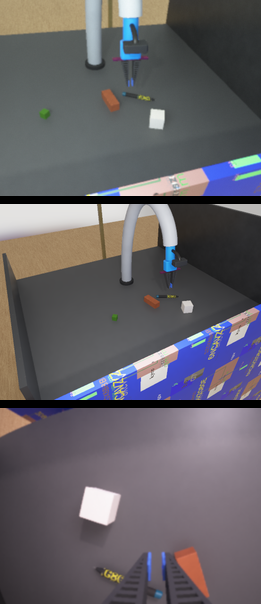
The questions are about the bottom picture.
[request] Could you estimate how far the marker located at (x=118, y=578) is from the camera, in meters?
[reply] Roughly 0.291 m.
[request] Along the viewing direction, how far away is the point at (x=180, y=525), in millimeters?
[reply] Roughly 282 mm.
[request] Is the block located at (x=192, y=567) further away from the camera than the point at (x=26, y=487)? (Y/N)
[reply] N.
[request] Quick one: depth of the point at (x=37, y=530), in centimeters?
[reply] Roughly 33.0 cm.
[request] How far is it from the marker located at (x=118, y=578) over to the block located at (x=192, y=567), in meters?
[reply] Roughly 0.128 m.
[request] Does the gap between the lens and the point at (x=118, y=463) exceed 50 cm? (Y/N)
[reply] N.
